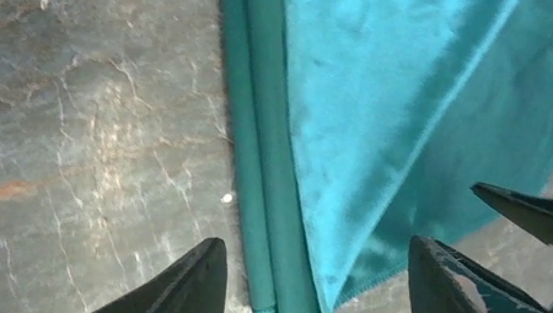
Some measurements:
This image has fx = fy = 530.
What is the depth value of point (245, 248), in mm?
255 mm
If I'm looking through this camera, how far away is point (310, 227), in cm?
25.8 cm
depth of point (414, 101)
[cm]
27.2 cm
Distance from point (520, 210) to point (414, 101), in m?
0.091 m
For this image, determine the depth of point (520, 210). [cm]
28.9 cm
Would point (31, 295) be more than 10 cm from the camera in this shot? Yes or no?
Yes
